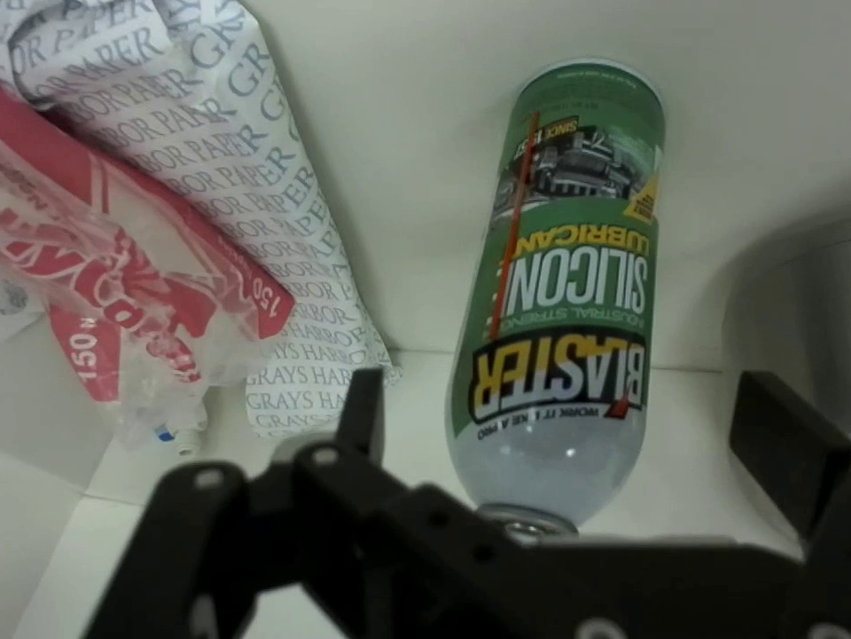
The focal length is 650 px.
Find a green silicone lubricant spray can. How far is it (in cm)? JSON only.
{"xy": [550, 384], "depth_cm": 18.8}
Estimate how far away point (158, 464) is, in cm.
51.9
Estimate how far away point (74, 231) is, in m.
0.265
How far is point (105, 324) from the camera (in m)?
0.316
